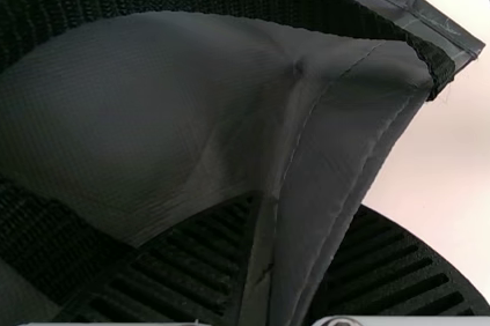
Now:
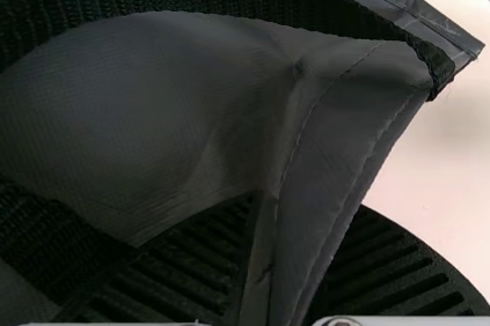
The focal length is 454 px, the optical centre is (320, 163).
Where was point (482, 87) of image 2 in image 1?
[482, 87]
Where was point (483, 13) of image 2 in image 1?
[483, 12]
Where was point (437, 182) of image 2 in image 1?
[437, 182]
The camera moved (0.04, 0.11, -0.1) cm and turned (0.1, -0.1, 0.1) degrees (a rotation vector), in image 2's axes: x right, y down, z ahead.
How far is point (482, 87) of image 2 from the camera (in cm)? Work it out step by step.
Same point in image 1: (482, 87)
Lens distortion: small
Corrected for the turn = (482, 87) rotated by (-0.1, 0.1, -0.1) degrees = (483, 87)
Parallax in x = 483 - 482 = 1 px, too small to triangulate
Depth ≈ 50.0 cm
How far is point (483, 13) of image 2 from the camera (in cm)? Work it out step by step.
Same point in image 1: (483, 12)
Lens distortion: small
Corrected for the turn = (483, 12) rotated by (-0.1, 0.1, -0.1) degrees = (484, 13)
Parallax in x = 484 - 483 = 1 px, too small to triangulate
Depth ≈ 53.2 cm
